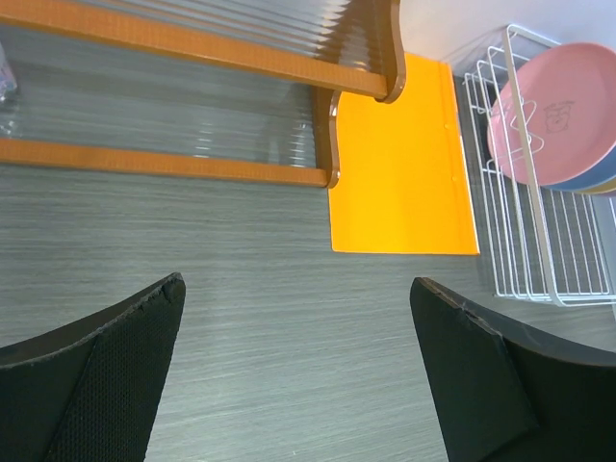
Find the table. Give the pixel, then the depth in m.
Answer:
[298,317], 0.430 m

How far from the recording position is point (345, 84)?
12.94 inches

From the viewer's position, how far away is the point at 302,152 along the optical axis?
0.478 m

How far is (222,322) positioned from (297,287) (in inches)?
3.69

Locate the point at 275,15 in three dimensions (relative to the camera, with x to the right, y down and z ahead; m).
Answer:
(-0.041, -0.270, 0.465)

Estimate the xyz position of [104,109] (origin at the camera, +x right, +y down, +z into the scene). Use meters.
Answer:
(-0.214, -0.130, 0.393)

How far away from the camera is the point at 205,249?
1.325 feet

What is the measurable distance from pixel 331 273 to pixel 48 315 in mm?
290

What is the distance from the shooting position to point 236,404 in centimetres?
38.2

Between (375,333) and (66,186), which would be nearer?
(66,186)

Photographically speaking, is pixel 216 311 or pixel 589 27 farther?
pixel 589 27

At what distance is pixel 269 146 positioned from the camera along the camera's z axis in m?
0.462

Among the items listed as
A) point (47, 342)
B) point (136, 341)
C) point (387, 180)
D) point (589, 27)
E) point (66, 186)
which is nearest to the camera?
point (47, 342)

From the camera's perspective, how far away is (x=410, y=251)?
1.686ft

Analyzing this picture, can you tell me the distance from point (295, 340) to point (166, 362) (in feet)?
1.016

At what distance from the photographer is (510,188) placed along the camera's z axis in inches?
24.75

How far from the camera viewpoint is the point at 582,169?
496 millimetres

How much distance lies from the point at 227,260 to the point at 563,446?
1.210 ft
